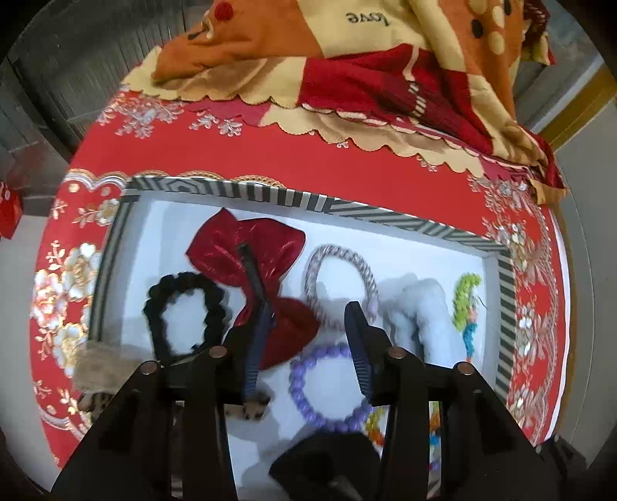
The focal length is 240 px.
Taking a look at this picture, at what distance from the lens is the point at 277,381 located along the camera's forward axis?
0.144 m

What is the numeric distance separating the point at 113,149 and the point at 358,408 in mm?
338

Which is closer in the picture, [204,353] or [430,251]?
[204,353]

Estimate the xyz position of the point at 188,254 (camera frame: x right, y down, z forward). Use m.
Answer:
(-0.082, 0.002, 0.153)

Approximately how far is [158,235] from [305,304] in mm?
124

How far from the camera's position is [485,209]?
222 mm

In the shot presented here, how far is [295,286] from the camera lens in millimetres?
164

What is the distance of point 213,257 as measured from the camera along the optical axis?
14.8 centimetres

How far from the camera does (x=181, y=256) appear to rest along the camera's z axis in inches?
6.23

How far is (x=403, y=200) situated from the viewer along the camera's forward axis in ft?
0.666

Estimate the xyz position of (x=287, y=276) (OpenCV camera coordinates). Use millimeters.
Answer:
(-13, 17, 165)

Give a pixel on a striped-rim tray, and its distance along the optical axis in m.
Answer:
[270, 193], 0.149 m

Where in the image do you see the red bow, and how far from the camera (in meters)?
(251,266), 0.143 meters

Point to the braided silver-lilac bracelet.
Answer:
(339, 285)

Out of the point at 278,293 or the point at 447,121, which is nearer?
the point at 278,293

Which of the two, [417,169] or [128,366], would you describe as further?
[417,169]

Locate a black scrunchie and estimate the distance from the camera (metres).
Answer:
[185,312], 0.148 metres

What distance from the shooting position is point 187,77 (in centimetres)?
20.6

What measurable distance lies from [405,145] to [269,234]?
0.584 feet

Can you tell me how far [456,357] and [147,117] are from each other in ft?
1.214

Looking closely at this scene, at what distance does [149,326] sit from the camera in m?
0.136
